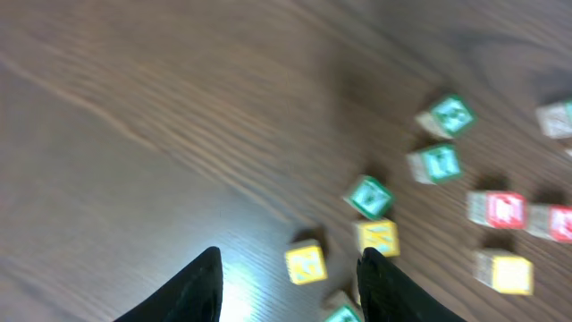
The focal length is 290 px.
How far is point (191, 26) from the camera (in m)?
0.309
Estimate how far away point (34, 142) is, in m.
0.309
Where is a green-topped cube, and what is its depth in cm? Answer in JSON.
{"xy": [368, 197], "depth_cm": 26.4}
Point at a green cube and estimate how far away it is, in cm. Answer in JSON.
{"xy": [433, 162], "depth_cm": 26.3}
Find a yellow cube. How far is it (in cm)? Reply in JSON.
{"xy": [305, 256], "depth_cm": 26.3}
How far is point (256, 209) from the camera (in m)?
0.297
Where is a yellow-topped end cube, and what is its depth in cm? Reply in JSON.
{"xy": [513, 280], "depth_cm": 25.6}
